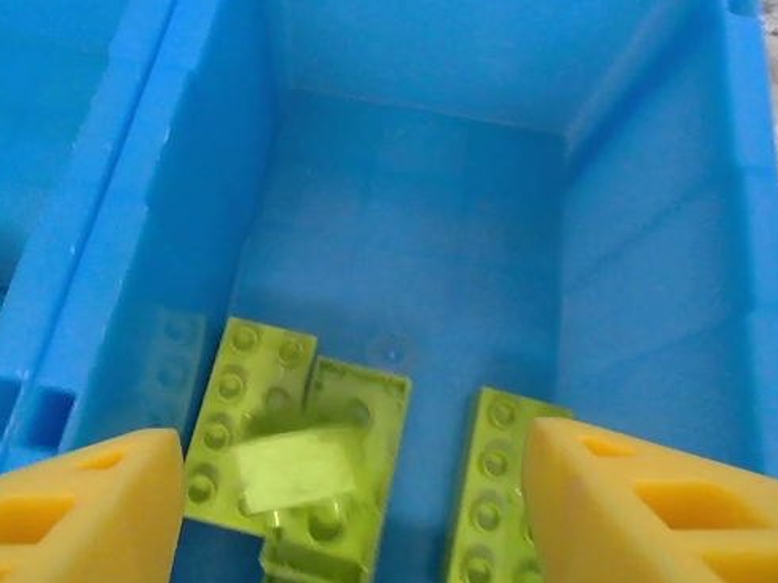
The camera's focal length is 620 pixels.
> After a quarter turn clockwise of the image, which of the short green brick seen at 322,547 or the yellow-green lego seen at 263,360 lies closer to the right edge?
the yellow-green lego
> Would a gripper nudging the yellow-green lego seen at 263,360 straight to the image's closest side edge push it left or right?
left
